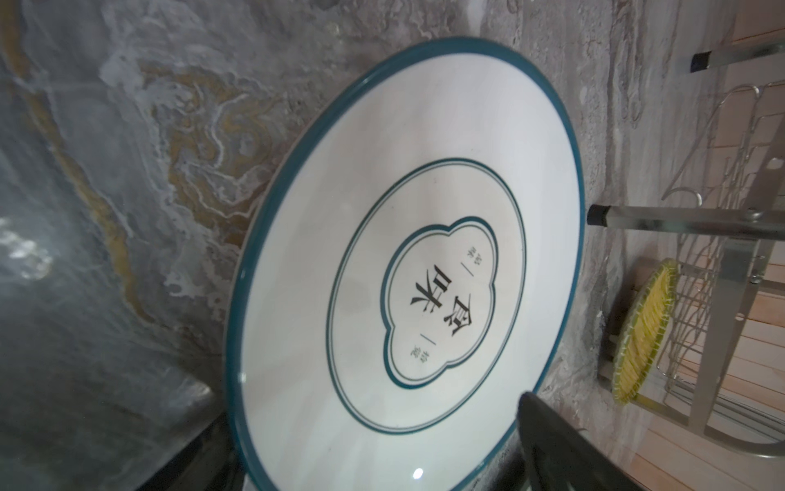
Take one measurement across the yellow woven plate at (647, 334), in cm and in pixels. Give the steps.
Real size ≈ 17.0 cm
Edges: (618, 402), (668, 258)
Size in pixels = √((668 − 618)² + (402 − 258)²) = 152 px
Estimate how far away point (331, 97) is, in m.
0.09
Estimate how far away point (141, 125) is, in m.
0.07
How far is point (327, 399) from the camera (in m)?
0.11
